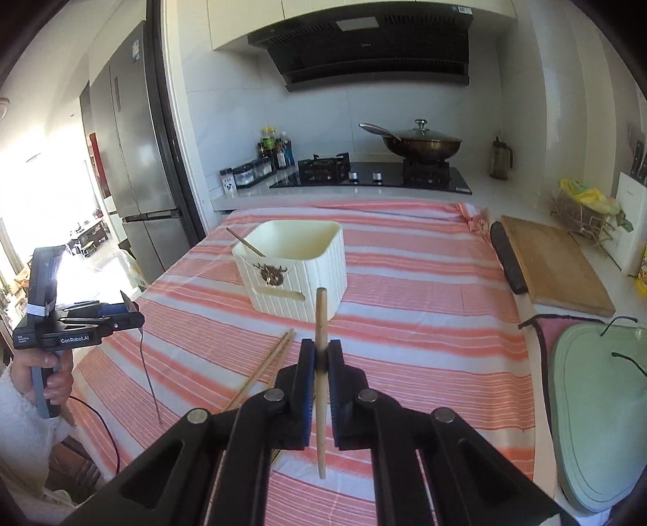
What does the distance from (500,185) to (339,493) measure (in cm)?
107.6

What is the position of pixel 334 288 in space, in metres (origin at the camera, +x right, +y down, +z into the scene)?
(0.025, 0.013, 0.395)

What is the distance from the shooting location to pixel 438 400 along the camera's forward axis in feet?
0.856

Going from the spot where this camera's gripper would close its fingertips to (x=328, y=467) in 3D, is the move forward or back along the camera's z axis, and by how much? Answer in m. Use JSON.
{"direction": "forward", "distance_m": 0.089}

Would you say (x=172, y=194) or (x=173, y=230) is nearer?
(x=172, y=194)

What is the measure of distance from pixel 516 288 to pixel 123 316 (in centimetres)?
56.7

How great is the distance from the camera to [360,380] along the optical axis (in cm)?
8.8

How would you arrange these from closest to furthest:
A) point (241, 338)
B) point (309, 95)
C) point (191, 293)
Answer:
point (241, 338) → point (191, 293) → point (309, 95)

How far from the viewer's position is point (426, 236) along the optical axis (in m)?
0.574

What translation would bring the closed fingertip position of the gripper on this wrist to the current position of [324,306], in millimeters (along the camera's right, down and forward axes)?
(2, -22, 3)

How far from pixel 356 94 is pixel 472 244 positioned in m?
0.967

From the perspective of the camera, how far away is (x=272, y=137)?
1144mm

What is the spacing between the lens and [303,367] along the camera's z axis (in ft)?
0.304

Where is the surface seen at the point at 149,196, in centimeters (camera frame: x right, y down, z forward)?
(-87.0, -42.9, 100.9)

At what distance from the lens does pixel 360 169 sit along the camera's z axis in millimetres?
992

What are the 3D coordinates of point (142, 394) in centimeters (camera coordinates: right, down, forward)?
(-29.5, 19.2, 30.6)

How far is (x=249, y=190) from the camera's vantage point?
3.107 ft

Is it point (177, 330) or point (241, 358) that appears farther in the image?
point (177, 330)

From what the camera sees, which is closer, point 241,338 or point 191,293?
point 241,338

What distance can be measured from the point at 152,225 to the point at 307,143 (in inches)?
38.76

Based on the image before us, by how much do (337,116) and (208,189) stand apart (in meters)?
0.738

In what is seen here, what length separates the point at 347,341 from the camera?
36.3 cm

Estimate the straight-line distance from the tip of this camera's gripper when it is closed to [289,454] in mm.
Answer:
200

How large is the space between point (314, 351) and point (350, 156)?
4.208 ft

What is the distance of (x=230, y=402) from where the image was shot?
0.296 m

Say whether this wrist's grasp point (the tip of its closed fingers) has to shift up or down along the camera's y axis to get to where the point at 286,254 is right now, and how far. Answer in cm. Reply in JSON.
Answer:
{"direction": "up", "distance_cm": 8.6}

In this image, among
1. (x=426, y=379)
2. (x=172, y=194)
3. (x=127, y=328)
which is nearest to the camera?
(x=127, y=328)
